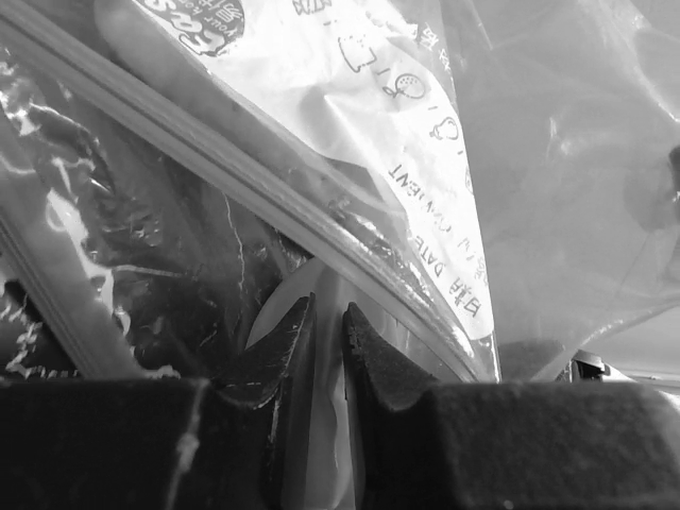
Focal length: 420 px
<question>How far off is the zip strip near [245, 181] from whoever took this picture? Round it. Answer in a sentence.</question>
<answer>The depth at the zip strip near [245, 181] is 9 cm.</answer>
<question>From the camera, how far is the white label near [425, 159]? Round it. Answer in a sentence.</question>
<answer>The z-distance from the camera to the white label near [425, 159] is 11 cm.</answer>
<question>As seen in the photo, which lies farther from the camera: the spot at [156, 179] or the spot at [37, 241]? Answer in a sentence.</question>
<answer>Comparing the spot at [156, 179] with the spot at [37, 241], the object at greater depth is the spot at [156, 179].</answer>
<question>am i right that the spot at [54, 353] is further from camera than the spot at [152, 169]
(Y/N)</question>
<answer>N</answer>
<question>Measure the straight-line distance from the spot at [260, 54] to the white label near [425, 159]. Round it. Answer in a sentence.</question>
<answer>Measured in 3D, the distance from the spot at [260, 54] to the white label near [425, 159] is 5 cm.</answer>
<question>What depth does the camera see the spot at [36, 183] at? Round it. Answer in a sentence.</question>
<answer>The depth at the spot at [36, 183] is 9 cm.</answer>
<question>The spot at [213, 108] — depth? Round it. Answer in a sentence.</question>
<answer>The camera sees the spot at [213, 108] at a depth of 10 cm.</answer>
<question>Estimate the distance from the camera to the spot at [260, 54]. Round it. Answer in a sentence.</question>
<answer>Measured from the camera, the spot at [260, 54] is 10 cm away.</answer>
